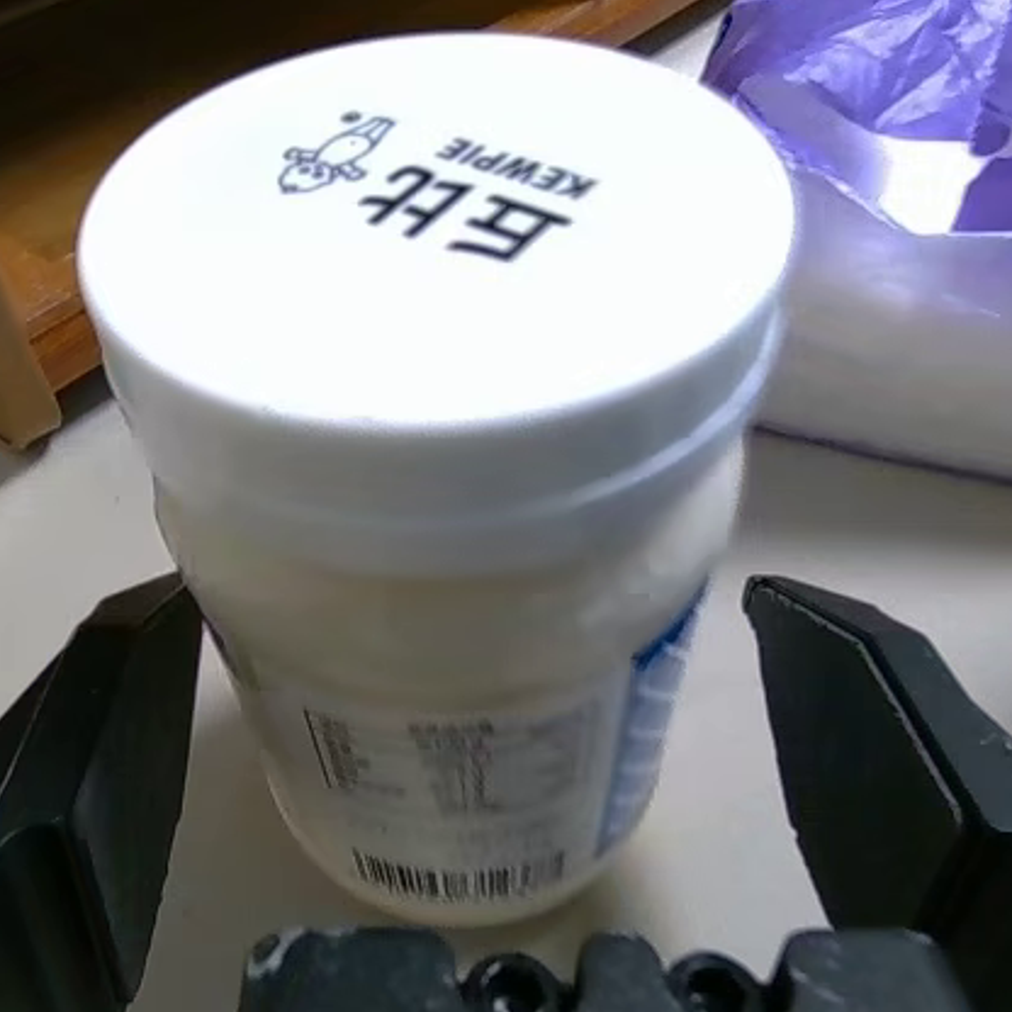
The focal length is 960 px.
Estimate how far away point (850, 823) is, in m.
0.086
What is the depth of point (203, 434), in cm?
6.1
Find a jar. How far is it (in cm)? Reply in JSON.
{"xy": [434, 293], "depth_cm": 6.3}
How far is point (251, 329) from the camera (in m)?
0.062
